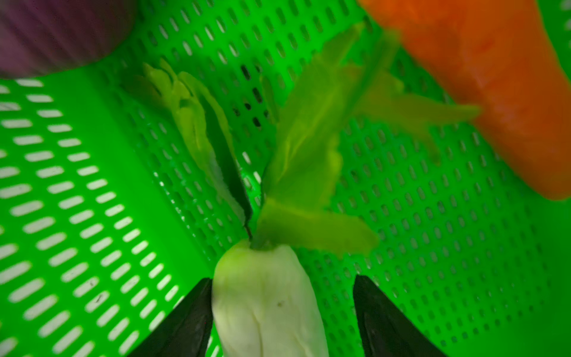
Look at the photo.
1. Tapping the white toy radish @ [266, 303] on its right side as the camera sees it: will that move the white toy radish @ [266, 303] away from the orange toy carrot @ [495, 77]?
yes
2. Sweeping a vertical line from the image's left edge toward its right, would it reach the white toy radish @ [266, 303] before the orange toy carrot @ [495, 77]?
yes
